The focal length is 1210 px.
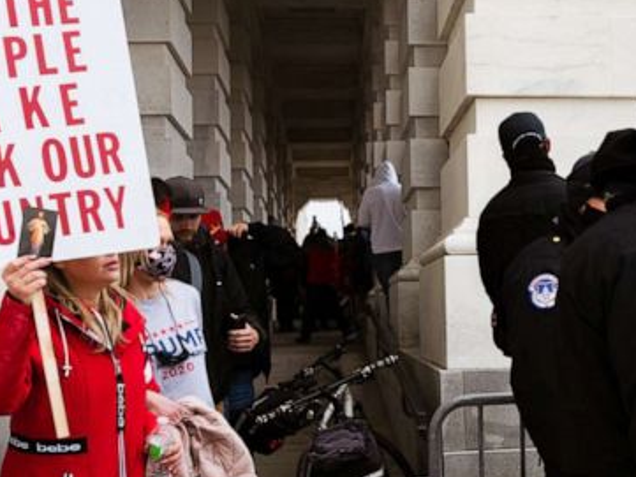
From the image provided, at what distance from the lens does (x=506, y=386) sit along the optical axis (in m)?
6.03

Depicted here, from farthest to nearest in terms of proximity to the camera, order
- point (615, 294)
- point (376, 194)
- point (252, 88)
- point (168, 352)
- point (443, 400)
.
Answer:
point (252, 88), point (376, 194), point (443, 400), point (168, 352), point (615, 294)

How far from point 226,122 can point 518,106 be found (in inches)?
374

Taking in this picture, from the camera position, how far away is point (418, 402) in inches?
300

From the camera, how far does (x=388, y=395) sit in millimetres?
9928

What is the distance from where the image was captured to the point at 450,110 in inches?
295

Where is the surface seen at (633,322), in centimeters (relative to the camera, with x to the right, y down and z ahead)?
(62, 16, 232)

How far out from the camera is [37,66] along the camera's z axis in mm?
3505

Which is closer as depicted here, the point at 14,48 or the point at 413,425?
the point at 14,48

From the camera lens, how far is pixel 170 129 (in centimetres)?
1081

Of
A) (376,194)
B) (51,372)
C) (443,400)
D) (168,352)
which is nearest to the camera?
(51,372)

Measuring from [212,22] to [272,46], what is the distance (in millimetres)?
12167

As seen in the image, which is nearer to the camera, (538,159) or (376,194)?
(538,159)

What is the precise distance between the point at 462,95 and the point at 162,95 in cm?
439

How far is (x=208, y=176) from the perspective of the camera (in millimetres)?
14314

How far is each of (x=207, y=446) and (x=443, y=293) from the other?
2568 mm

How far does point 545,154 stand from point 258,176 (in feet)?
60.0

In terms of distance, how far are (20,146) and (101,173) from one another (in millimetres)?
215

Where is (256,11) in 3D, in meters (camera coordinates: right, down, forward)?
(-1.09, -4.25, 23.59)

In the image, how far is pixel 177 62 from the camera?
11.4 metres

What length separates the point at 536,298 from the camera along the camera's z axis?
3.61 meters

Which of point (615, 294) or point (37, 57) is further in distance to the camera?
point (37, 57)

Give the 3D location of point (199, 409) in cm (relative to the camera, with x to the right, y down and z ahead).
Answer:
(-40, 59, 428)
